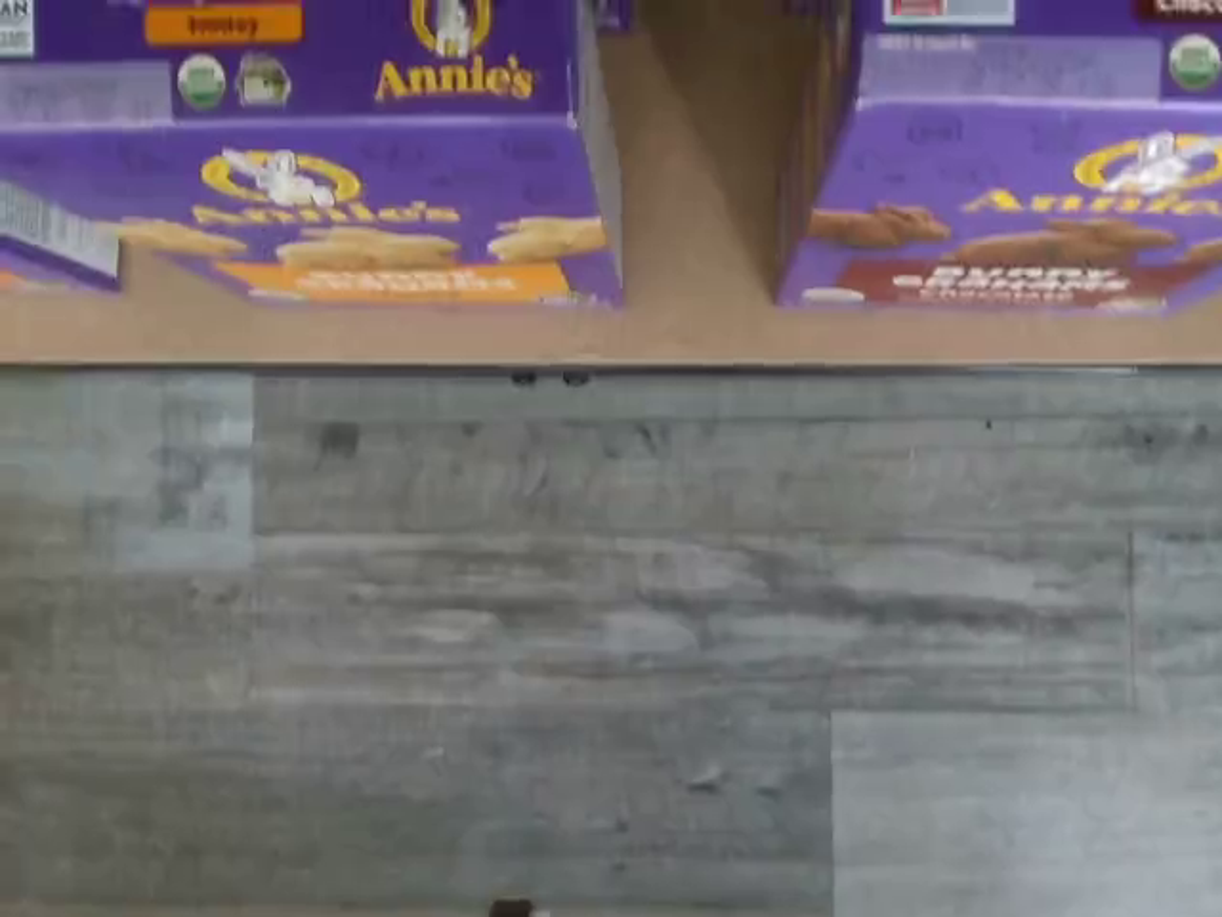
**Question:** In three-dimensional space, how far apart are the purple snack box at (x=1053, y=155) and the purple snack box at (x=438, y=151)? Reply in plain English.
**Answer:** Roughly 5.2 in in a straight line.

